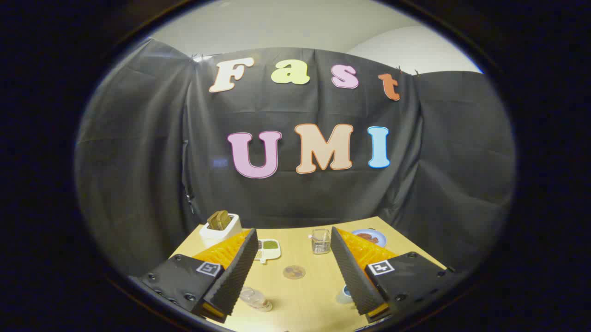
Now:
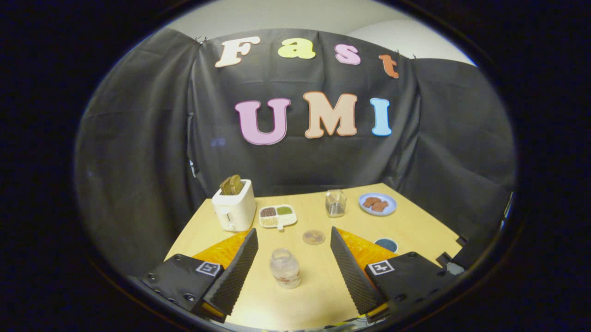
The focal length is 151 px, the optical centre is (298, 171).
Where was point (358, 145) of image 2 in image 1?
[353, 178]
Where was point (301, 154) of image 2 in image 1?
[293, 189]
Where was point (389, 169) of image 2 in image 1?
[386, 202]
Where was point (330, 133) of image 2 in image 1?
[323, 167]
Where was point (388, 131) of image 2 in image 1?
[386, 162]
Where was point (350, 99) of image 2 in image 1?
[345, 130]
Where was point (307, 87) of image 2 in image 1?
[300, 117]
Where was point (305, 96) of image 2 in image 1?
[297, 128]
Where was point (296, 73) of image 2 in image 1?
[288, 101]
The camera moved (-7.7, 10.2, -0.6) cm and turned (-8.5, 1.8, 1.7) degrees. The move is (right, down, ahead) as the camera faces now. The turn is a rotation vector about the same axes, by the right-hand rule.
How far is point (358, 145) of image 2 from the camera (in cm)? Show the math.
Match in image 1: (353, 178)
Lens distortion: too large to triangulate
Depth ~ 92.7 cm
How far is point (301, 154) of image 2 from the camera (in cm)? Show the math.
Match in image 1: (293, 189)
Lens distortion: small
Corrected for the turn = (293, 189) rotated by (8.5, -1.8, -1.7) degrees = (288, 167)
Disparity in x = 288 - 301 = -13 px
Pixels from centre = 288 - 298 = -10 px
Depth = (focal length * move right - pixels from centre * move ahead) / disparity = (151 * (-7.7) - (-10) * (-0.6)) / (-13) = (-1162.7 - 6) / (-13) = -1168.7 / (-13) = 89.9 cm
